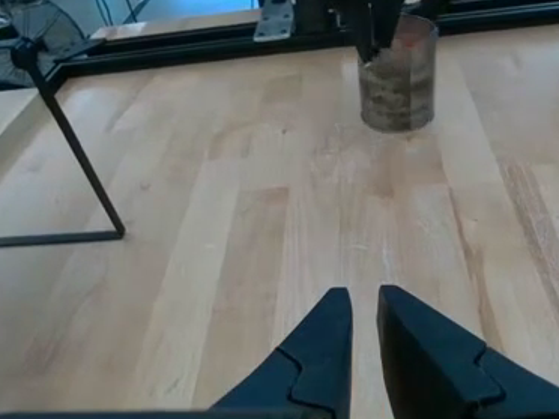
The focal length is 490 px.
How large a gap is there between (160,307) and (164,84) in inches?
14.55

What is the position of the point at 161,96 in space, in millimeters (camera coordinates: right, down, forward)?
(-147, -141, 625)

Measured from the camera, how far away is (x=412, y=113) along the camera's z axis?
18.43 inches

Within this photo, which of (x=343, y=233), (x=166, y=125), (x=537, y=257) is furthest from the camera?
(x=166, y=125)

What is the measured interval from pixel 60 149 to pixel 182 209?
207mm

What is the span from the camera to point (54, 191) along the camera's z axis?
50.8 centimetres

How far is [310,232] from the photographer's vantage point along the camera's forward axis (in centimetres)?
40.0

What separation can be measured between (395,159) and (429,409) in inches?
15.63

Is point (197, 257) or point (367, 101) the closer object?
point (197, 257)

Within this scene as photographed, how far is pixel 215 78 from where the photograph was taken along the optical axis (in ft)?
2.10

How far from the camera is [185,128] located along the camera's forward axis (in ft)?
1.83

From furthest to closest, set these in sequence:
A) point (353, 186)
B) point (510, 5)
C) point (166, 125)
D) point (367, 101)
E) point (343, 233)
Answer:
point (510, 5), point (166, 125), point (367, 101), point (353, 186), point (343, 233)

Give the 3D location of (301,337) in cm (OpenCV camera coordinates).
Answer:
(0.4, 2.1, 7.9)

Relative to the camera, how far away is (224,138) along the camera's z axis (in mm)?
528

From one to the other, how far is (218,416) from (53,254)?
446 millimetres

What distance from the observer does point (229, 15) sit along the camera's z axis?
779 mm

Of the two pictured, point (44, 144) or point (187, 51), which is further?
point (187, 51)

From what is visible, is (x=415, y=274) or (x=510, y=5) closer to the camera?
(x=415, y=274)

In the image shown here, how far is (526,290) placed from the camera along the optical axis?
31.9cm

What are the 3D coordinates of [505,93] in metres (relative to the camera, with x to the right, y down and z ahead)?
(0.239, -0.123, 0.500)

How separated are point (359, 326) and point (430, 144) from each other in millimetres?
214

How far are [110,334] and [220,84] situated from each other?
36.4 cm

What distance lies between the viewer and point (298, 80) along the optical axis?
1.963 ft
